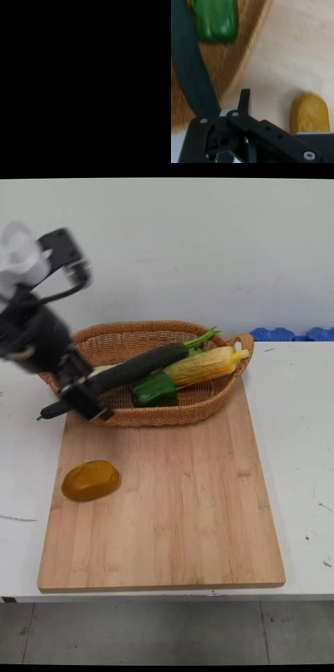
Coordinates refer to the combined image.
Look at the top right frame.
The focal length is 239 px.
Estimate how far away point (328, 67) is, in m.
0.41
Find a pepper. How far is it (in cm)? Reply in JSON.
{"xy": [214, 14], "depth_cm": 33.8}
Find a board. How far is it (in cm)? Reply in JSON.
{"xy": [327, 31], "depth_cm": 42.3}
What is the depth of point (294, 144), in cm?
10.1
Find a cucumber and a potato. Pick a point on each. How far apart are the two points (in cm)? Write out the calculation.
Cucumber: pixel (182, 48), depth ≈ 29.7 cm
Potato: pixel (309, 113), depth ≈ 36.5 cm
Gap in the image plane ≈ 19.4 cm
Depth gap = 36.5 - 29.7 = 6.8 cm
Total distance = sqrt(gap in the image plane^2 + depth gap^2) = sqrt(19.4^2 + 6.8^2) = 20.6 cm
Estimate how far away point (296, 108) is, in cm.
37.9
